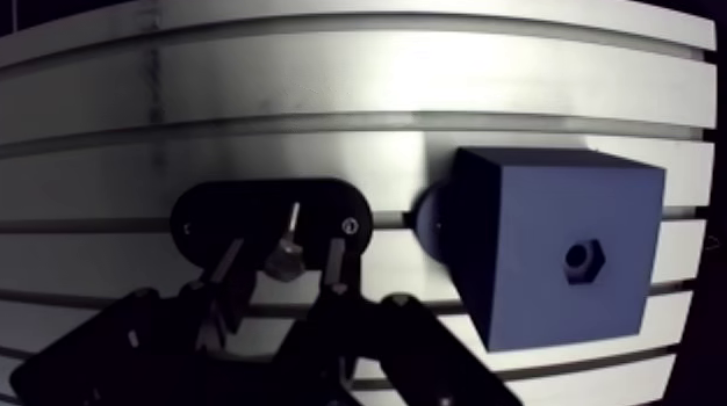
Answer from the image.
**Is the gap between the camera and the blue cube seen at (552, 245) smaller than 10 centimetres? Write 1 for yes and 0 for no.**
0

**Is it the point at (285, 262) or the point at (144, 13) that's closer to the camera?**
The point at (285, 262).

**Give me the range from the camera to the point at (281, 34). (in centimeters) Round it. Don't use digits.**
Twenty centimetres.

